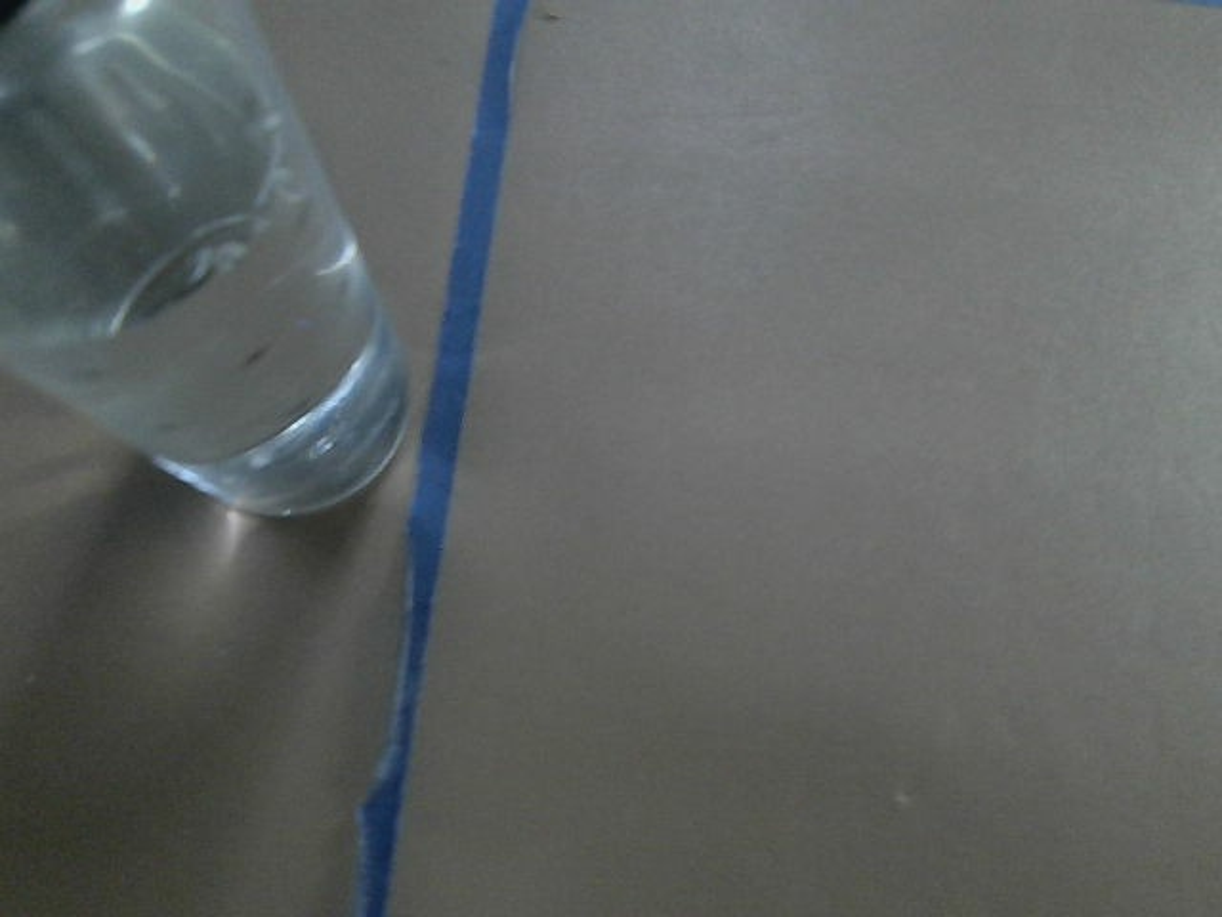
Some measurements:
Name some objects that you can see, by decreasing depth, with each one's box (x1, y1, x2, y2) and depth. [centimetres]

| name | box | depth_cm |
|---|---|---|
| blue tape | [357, 0, 529, 917] | 22.1 |
| clear glass of water | [0, 0, 407, 516] | 12.9 |

